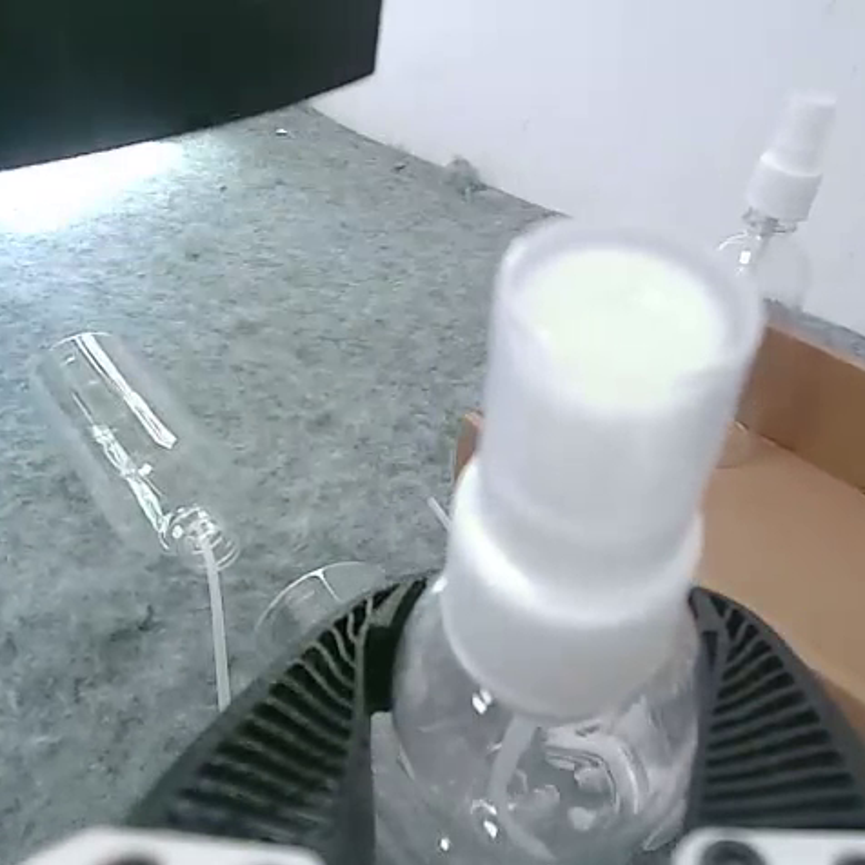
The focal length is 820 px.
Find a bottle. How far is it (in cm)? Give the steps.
Pixel: (767, 255)
Opposite edges: (761, 296), (787, 105)
Size in pixels = sqrt((787 - 761)^2 + (296 - 105)^2) = 193 px
True size ≈ 6.7 cm
Distance from the camera = focal length * true size / size in pixels = 820 * 6.7 / 193 = 28.5 cm
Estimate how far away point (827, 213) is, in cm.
46.1
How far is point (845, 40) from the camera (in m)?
0.419
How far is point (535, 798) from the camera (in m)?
0.102
